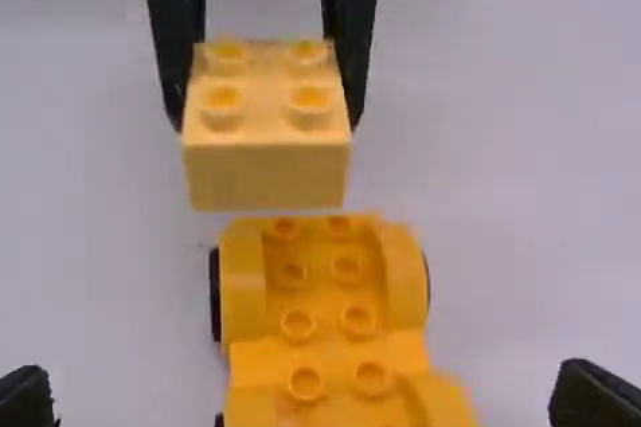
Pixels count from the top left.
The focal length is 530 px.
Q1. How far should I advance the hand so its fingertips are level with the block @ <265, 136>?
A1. 2.5 cm

